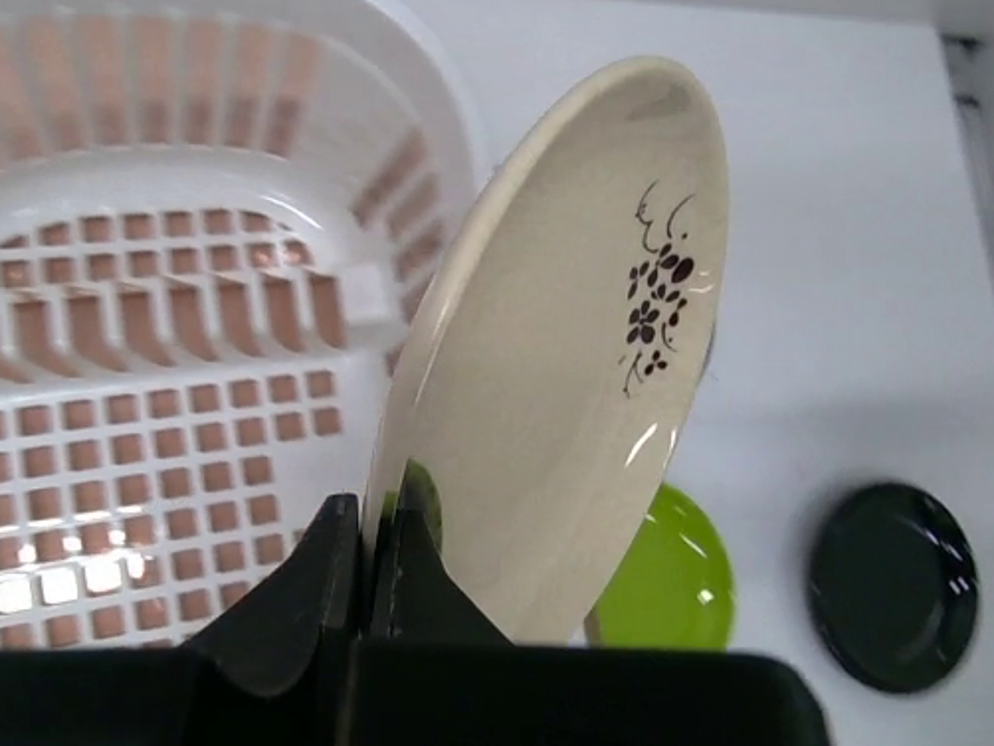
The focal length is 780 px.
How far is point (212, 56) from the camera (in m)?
0.35
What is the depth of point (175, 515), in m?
0.41
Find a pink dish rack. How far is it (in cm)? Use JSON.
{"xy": [74, 347], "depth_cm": 38.0}
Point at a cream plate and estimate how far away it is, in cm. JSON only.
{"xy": [569, 357], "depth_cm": 19.5}
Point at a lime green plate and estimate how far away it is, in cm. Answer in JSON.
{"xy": [676, 574], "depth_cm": 50.1}
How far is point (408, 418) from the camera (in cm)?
11.5
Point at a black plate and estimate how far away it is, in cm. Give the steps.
Pixel: (895, 584)
Opposite edges: (893, 481), (893, 693)
Span in the image = 693 − 481 = 212 px
Real span ≈ 14.7 cm
Distance = focal length × real span / span in the image = 780 × 14.7 / 212 = 54.1 cm
